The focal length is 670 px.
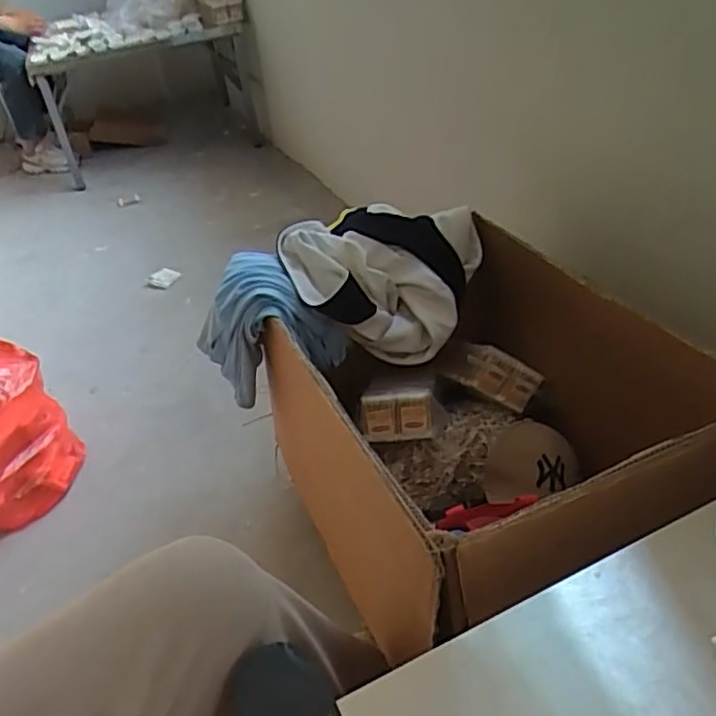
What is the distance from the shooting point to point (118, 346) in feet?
5.72

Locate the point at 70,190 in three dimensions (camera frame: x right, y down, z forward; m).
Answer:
(-1.127, -0.657, 2.611)

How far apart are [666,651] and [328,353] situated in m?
0.69

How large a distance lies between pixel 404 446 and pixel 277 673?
634 millimetres

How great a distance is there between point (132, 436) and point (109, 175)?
1.56 m

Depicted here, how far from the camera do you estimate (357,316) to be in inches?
40.17

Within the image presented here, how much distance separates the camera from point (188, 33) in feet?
7.53

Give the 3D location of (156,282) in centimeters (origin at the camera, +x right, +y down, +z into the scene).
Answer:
(-58.9, -22.1, 194.6)

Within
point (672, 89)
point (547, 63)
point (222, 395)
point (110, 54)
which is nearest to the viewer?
point (547, 63)

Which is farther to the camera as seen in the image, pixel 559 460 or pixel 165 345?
pixel 165 345

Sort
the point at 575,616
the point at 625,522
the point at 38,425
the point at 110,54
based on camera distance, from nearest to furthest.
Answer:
the point at 575,616 → the point at 625,522 → the point at 38,425 → the point at 110,54

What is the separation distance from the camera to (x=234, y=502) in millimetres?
1242

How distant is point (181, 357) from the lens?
161.4cm

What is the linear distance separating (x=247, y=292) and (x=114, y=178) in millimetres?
1881

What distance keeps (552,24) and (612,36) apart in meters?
0.12

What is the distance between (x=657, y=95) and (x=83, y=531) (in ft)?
4.12

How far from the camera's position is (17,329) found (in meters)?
1.86

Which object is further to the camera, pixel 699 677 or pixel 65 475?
pixel 65 475

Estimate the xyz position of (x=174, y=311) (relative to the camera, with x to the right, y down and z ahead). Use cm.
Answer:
(-50.1, -12.7, 181.7)

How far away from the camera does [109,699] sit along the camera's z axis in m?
0.46

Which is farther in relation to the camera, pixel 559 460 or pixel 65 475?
pixel 65 475

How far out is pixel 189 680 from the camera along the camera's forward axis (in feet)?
1.56

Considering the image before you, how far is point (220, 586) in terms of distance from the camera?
20.16 inches
